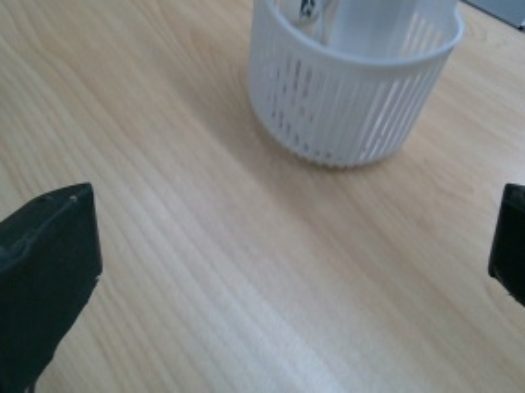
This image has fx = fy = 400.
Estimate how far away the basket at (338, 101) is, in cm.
22.5
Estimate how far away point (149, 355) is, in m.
0.19
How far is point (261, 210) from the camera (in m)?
0.24
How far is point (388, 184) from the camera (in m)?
0.26
